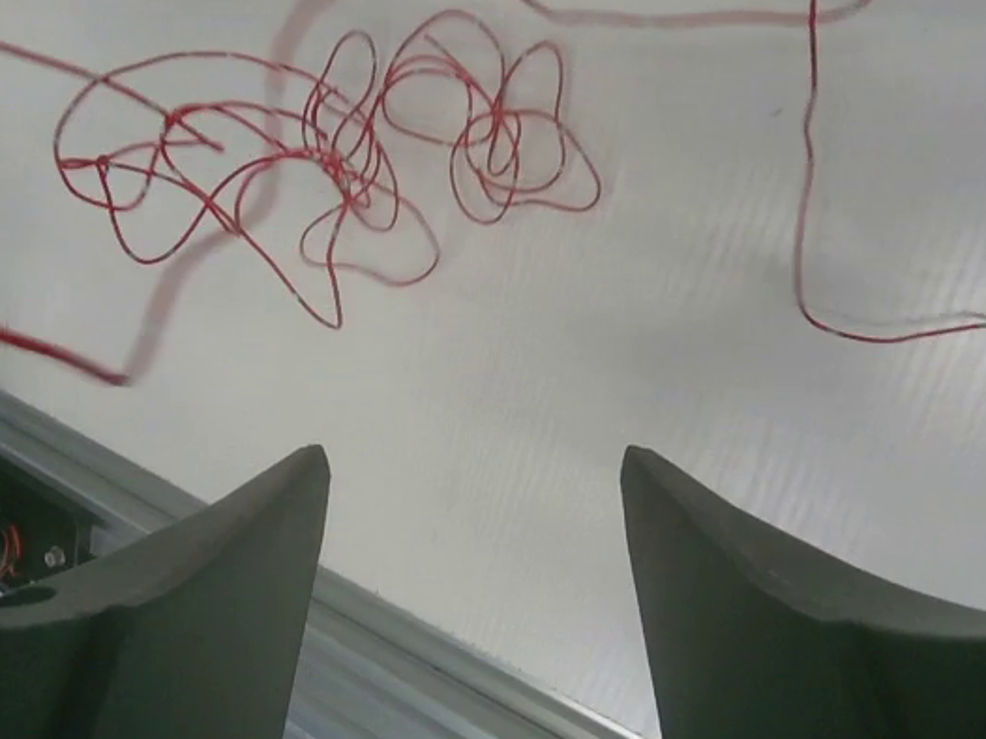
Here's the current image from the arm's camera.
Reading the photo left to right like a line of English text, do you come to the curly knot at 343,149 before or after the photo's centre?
before

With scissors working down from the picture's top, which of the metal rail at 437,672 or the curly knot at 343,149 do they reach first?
the curly knot

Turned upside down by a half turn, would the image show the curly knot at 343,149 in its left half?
no

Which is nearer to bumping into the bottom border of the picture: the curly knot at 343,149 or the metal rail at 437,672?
the metal rail

